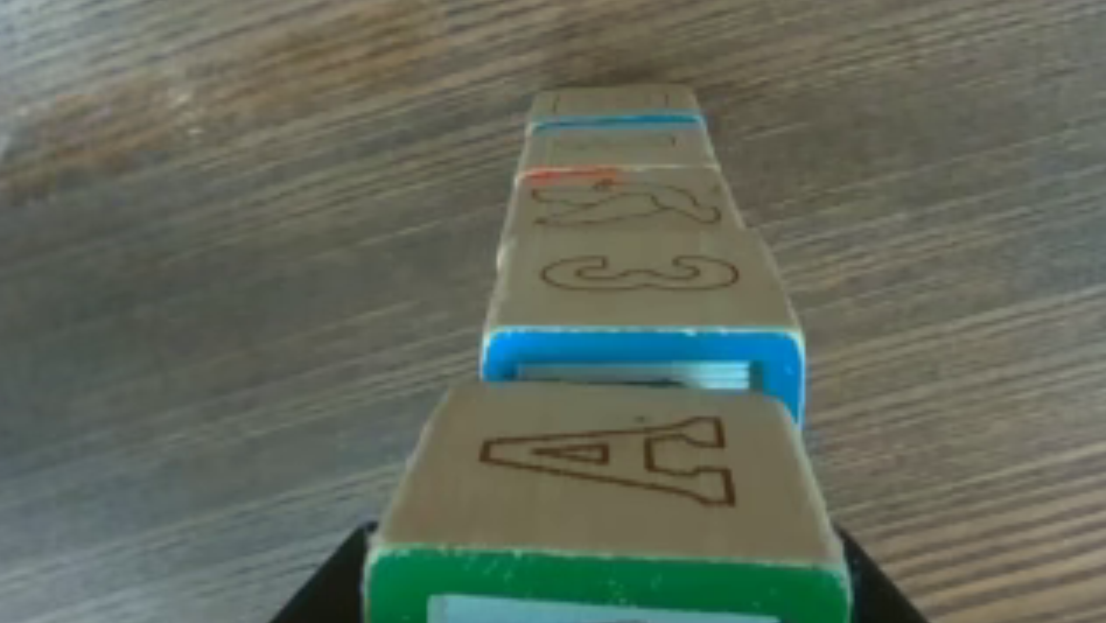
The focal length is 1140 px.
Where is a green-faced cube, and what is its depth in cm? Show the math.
Pixel: (603, 565)
Edge pixels: (365, 588), (848, 588)
Size in pixels = 848 − 365 = 483 px
True size ≈ 3.1 cm
Depth = focal length × true size / size in pixels = 1140 × 3.1 / 483 = 7.3 cm
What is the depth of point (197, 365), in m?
0.235
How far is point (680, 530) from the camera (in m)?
0.074
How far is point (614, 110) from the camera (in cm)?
19.7
